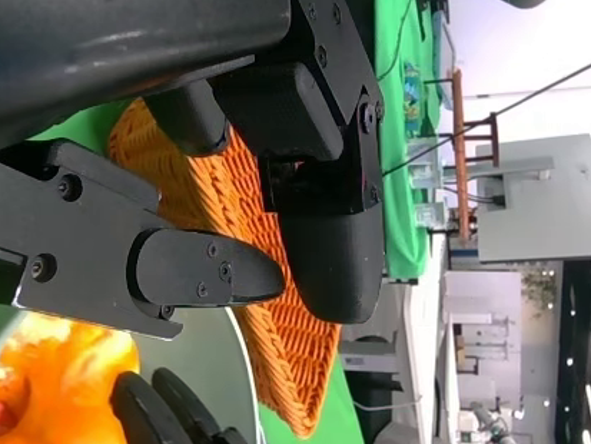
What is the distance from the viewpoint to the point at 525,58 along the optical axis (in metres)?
2.12

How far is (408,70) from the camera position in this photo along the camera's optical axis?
1.08 meters

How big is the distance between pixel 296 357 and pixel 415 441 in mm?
1729

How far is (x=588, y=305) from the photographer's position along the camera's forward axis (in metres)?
5.82

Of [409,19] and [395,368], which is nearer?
[409,19]

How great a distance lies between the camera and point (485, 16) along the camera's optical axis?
2.05 metres

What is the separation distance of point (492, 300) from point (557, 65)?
181.18 inches

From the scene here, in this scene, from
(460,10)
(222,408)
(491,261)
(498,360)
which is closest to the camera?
(222,408)

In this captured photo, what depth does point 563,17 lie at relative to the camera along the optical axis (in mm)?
2004

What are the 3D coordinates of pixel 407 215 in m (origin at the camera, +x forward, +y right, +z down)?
(1.108, 0.220, -0.014)

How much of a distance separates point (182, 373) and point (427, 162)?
850mm

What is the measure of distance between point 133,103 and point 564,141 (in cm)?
169.4

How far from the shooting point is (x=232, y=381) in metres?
0.31

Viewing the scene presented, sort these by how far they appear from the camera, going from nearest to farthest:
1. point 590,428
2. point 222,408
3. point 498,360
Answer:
point 222,408 < point 590,428 < point 498,360

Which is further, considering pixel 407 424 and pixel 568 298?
pixel 568 298

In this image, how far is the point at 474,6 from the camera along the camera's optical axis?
2.04 meters

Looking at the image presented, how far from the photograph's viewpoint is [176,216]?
335 millimetres

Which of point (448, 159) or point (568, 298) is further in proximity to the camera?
point (568, 298)

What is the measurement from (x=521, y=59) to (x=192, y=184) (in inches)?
84.13

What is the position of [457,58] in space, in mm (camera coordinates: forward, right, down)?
(2160, 636, -645)

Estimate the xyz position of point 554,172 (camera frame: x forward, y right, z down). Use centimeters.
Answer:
(164.7, 77.2, -14.8)

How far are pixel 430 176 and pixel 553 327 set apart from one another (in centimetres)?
560.2

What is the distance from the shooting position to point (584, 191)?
156.7cm
